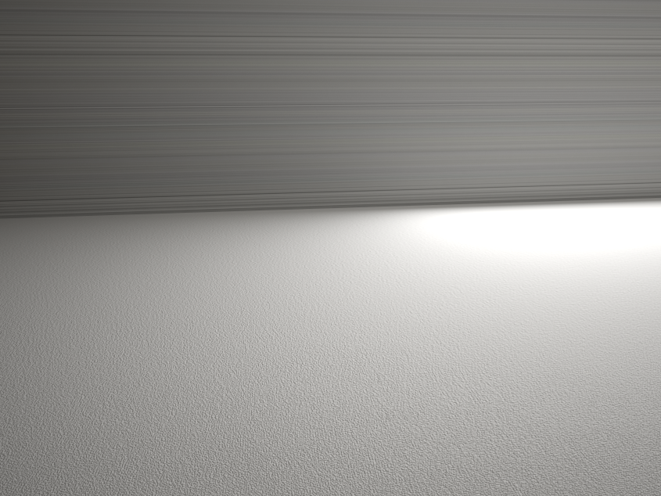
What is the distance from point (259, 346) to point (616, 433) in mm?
977

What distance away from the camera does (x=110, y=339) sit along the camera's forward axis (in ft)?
6.93

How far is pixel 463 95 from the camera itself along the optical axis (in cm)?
388

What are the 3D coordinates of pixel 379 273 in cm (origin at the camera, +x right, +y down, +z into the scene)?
(19, 10, 272)

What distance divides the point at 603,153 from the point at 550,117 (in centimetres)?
41

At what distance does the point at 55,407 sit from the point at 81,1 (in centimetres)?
254

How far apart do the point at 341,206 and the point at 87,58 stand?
5.20 feet

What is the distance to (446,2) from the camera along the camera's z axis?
3739 mm

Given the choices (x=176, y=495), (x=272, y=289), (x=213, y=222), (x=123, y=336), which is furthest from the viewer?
(x=213, y=222)

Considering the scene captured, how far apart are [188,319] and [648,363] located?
1371mm

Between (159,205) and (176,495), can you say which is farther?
(159,205)

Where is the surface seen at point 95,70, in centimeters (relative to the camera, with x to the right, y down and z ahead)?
(-125, -94, 363)

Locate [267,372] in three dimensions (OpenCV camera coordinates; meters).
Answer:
(-0.16, 0.32, 1.88)

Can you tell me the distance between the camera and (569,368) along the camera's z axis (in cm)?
186

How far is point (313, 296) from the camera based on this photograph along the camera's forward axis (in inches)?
97.1

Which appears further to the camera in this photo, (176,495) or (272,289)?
(272,289)

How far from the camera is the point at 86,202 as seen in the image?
3795 mm

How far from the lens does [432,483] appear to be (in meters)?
1.38

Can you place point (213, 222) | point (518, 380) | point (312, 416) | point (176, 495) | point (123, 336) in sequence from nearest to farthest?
point (176, 495)
point (312, 416)
point (518, 380)
point (123, 336)
point (213, 222)

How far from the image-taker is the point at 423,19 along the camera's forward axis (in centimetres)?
375

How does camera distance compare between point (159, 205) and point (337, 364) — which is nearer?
point (337, 364)

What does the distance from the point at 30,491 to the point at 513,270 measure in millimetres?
1907

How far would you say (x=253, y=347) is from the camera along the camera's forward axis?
2.03 m
